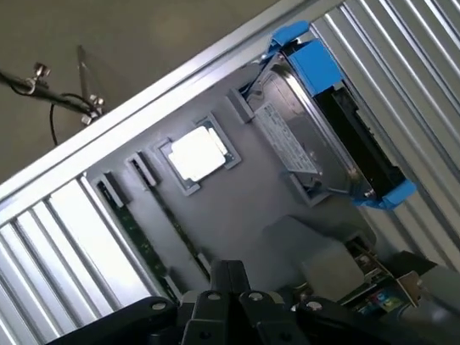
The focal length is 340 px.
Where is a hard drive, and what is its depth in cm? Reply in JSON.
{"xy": [295, 137], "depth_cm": 23.2}
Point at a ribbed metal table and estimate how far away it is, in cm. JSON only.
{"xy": [412, 40], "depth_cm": 34.5}
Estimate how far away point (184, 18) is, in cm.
122.0
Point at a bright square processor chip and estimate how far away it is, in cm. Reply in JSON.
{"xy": [199, 152], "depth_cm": 31.6}
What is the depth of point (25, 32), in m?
1.227
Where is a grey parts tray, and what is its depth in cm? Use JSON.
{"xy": [245, 192], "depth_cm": 32.7}
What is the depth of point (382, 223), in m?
0.333
